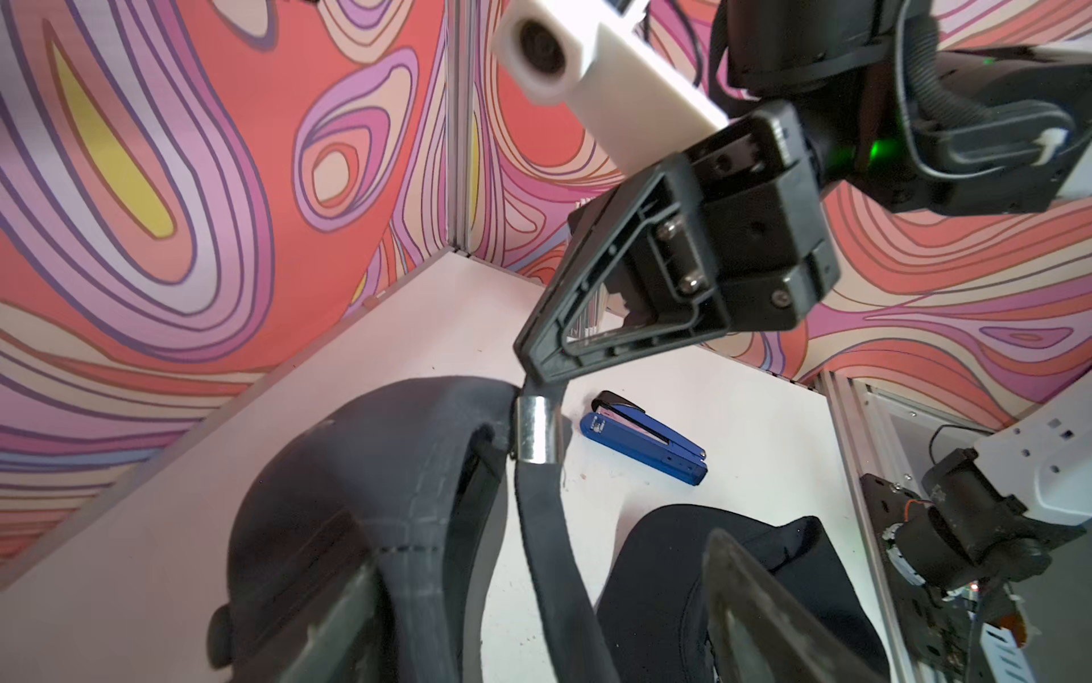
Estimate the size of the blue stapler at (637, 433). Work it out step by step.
True size ≈ 14.5 cm
Edge pixels: (592, 411), (706, 468)
Size in pixels = √((706 - 592)² + (468 - 411)²) = 127 px
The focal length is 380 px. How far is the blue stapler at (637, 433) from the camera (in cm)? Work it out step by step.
Distance from the camera = focal length · true size / size in pixels = 380 · 14.5 / 127 = 43.4 cm
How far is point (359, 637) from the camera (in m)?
0.068
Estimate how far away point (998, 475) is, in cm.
33.4
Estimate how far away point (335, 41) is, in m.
0.445
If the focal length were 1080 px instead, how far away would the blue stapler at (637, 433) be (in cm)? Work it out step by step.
Distance from the camera = focal length · true size / size in pixels = 1080 · 14.5 / 127 = 123.3 cm
